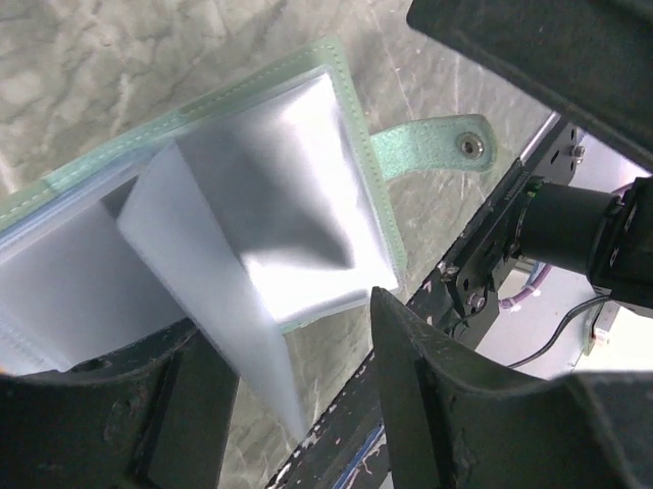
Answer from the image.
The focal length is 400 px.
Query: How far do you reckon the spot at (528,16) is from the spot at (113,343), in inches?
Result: I get 6 in.
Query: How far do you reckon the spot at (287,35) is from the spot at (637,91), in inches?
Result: I get 4 in.
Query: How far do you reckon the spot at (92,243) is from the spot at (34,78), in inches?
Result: I get 2 in.
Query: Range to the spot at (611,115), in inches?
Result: I'd estimate 4 in.
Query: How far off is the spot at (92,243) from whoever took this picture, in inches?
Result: Depth: 5 in.
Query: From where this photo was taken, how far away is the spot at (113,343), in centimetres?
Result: 12 cm.
